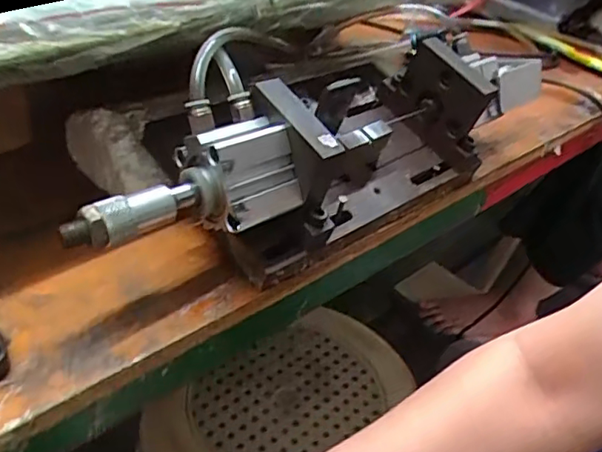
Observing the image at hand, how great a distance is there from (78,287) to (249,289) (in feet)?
0.347

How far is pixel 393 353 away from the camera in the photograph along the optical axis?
2.455 ft

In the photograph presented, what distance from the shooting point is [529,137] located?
1.914 feet

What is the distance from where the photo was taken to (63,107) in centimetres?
42.5

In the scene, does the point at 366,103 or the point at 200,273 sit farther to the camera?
the point at 366,103

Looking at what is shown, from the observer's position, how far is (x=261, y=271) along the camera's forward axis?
365 mm

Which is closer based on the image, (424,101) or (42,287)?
(42,287)

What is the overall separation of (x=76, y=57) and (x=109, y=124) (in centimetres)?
8.8

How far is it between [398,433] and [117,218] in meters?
0.200

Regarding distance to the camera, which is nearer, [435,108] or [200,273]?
[200,273]

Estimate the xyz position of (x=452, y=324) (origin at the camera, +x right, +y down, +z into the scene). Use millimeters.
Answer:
(305, 198, 1133)

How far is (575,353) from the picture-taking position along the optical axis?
0.988 feet

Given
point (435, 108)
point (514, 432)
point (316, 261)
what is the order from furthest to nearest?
point (435, 108) > point (316, 261) > point (514, 432)

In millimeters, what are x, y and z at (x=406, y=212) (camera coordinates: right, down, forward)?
(83, -11, 444)

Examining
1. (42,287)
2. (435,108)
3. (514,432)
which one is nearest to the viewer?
(514,432)

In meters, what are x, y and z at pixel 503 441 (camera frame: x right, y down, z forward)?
(0.112, 0.119, 0.310)

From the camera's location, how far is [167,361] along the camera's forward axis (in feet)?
1.076

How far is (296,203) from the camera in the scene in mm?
351

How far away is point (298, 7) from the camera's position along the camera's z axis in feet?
1.413

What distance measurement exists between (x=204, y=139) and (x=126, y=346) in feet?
0.411

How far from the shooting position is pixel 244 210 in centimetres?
32.6

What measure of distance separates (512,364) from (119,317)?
9.00 inches

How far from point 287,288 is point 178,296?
7.3 cm
